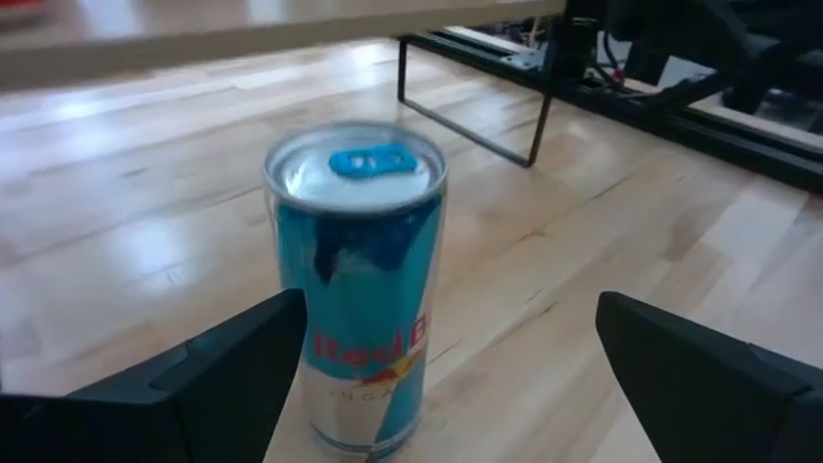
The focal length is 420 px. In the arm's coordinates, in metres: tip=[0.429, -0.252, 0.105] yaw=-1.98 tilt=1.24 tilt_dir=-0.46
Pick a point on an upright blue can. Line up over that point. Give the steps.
Upright blue can: at (356, 278)
Where the gripper would land: below the image
Gap right in the image: about -0.027 m
Gap up in the image: about 0.011 m
Image right, in the arm's axes = (cos(yaw), sin(yaw)) = (cos(-1.98), sin(-1.98)) = (-0.398, -0.917)
Image up, in the arm's axes = (-sin(yaw), cos(yaw)) = (0.917, -0.398)
Move = gap right * image right + gap up * image up = -0.027 * (-0.398, -0.917) + 0.011 * (0.917, -0.398) = (0.021, 0.020) m
Target = tip + move = (0.429, -0.252) + (0.021, 0.020) = (0.450, -0.232) m
Distance to move = sqrt(0.021^2 + 0.020^2) = 0.029 m
Lined up already (within 0.02 m)? 0.029 >= 0.02, so no
